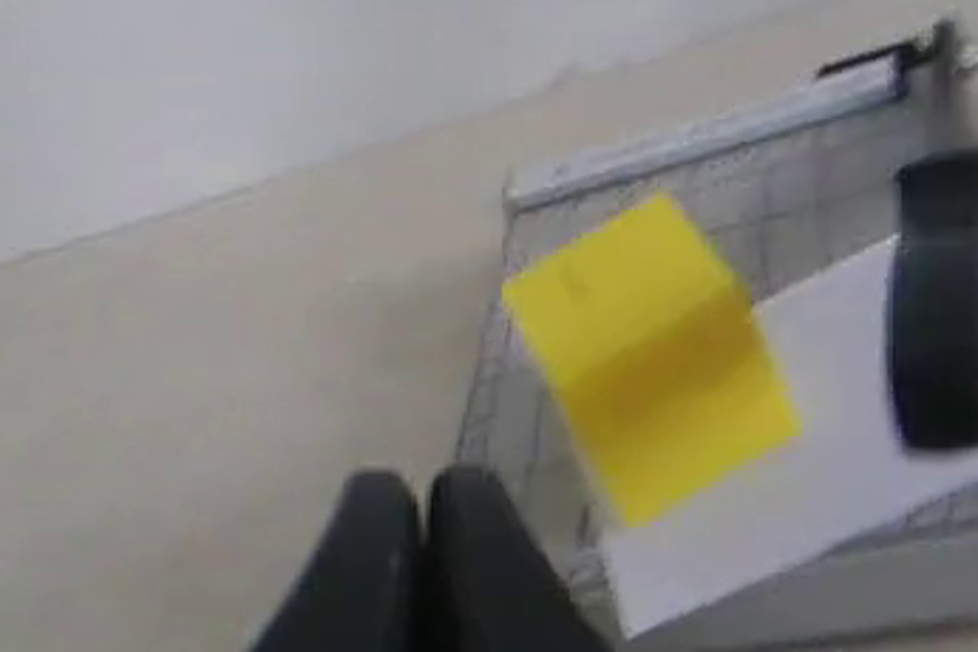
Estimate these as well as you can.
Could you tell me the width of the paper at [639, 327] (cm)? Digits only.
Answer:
6.2
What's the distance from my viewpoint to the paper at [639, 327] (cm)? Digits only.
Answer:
40.3
